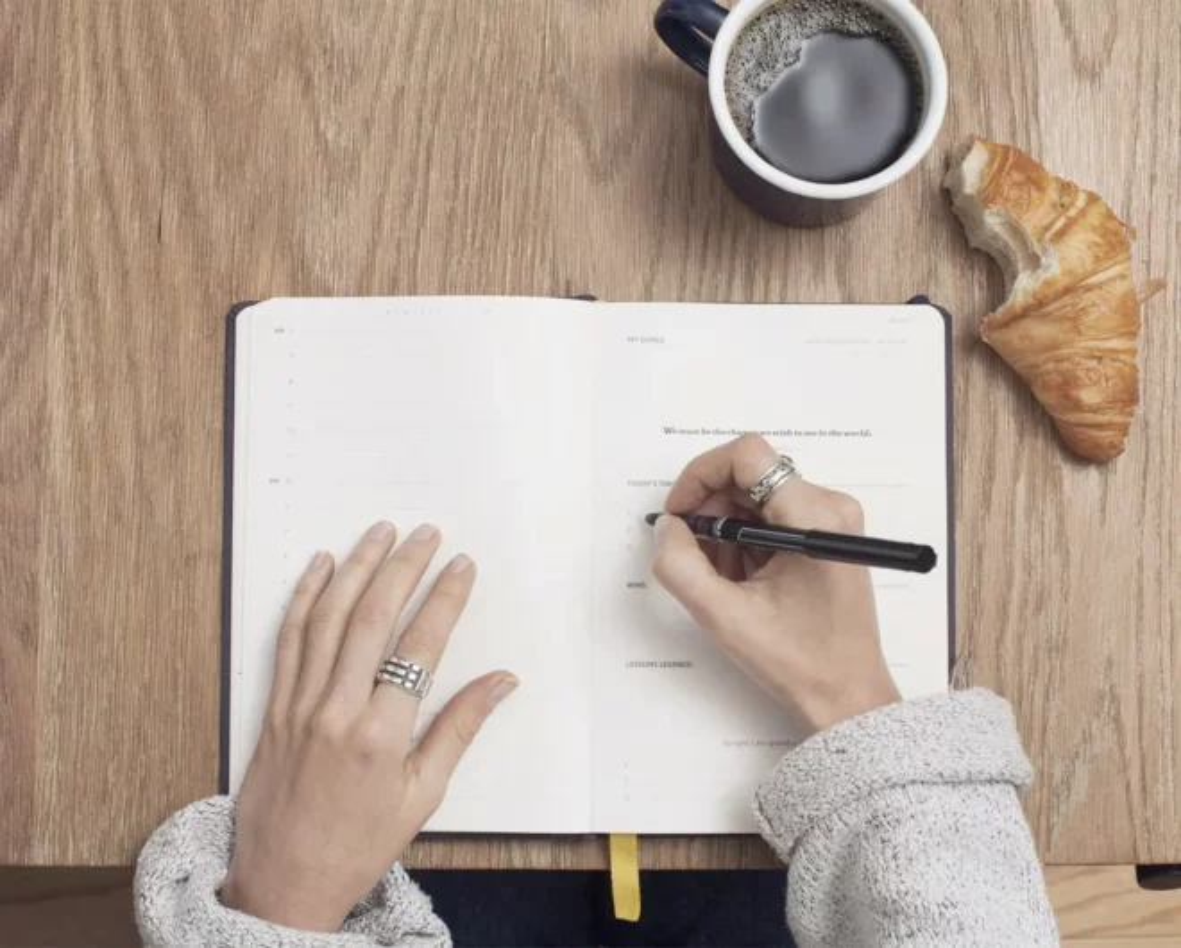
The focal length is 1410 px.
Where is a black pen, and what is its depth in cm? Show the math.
Position in the image: (809, 542)
Endpoints: (645, 517), (934, 560)
Span in pixels = sqrt((934 - 645)^2 + (560 - 517)^2) = 292 px
True span ≈ 10.7 cm
Depth = focal length * true span / span in pixels = 1410 * 10.7 / 292 = 51.7 cm
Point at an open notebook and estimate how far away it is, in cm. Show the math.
Position in the image: (571, 517)
Endpoints: (228, 496), (947, 533)
Span in pixels = sqrt((947 - 228)^2 + (533 - 496)^2) = 720 px
True span ≈ 29.3 cm
Depth = focal length * true span / span in pixels = 1410 * 29.3 / 720 = 57.4 cm
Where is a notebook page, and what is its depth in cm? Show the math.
Position in the image: (450, 471)
Endpoints: (353, 303), (546, 829)
Span in pixels = sqrt((546 - 353)^2 + (829 - 303)^2) = 560 px
True span ≈ 22.8 cm
Depth = focal length * true span / span in pixels = 1410 * 22.8 / 560 = 57.4 cm
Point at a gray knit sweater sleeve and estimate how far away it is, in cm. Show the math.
Position in the image: (215, 925)
Endpoints: (136, 871), (448, 936)
Span in pixels = sqrt((448 - 136)^2 + (936 - 871)^2) = 319 px
True span ≈ 12.2 cm
Depth = focal length * true span / span in pixels = 1410 * 12.2 / 319 = 53.9 cm
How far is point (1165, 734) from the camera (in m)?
0.573
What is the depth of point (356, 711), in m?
0.545
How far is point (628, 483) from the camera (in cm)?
57.4
